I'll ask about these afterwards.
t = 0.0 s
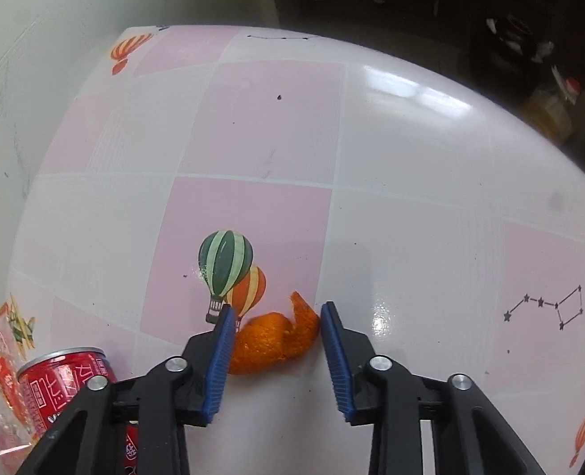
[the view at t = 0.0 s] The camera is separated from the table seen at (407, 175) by 5.0 in.
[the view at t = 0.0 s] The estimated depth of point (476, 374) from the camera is 3.8 in.
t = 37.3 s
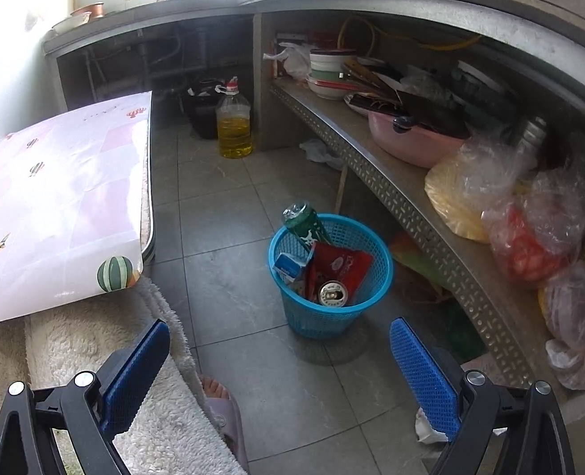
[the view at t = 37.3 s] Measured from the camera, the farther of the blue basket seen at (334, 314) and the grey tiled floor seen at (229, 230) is the grey tiled floor.
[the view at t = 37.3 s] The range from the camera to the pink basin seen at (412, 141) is 18.7 in.
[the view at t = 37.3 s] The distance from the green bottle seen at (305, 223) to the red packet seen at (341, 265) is 5.0 in.
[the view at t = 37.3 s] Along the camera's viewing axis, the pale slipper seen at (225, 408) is 17.9 in out.
